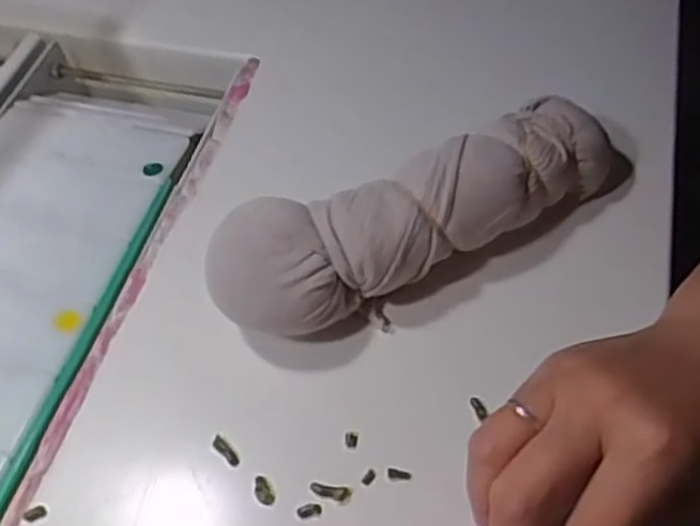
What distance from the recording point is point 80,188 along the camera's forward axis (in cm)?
43.0

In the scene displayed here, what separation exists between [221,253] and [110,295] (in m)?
0.08

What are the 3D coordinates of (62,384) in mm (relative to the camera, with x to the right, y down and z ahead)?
(-128, 54, 371)

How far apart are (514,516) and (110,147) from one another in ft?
0.98

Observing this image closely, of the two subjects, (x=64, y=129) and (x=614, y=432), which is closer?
(x=614, y=432)

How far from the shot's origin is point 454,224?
14.31 inches

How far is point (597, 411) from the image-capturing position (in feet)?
0.89

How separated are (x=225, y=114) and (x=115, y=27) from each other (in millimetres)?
110

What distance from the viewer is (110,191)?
1.410 ft

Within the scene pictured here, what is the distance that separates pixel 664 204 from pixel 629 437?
19.2 centimetres

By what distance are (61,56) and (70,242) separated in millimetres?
162

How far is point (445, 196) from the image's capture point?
14.06 inches

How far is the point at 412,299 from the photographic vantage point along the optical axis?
1.265ft

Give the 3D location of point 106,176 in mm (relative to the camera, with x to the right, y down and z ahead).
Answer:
(-130, -47, 436)

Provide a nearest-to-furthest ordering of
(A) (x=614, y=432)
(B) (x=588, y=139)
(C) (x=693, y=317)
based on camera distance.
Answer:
(A) (x=614, y=432), (C) (x=693, y=317), (B) (x=588, y=139)

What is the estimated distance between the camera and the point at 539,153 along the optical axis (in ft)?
1.24

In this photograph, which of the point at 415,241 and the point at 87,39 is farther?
the point at 87,39

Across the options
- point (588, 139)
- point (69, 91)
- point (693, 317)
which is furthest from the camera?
point (69, 91)

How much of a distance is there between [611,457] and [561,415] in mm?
21

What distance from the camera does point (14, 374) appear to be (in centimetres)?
37.3

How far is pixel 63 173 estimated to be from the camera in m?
0.44

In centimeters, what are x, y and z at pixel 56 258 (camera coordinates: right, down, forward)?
(-14.4, -0.3, 40.5)

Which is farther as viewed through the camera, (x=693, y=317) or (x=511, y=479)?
(x=693, y=317)
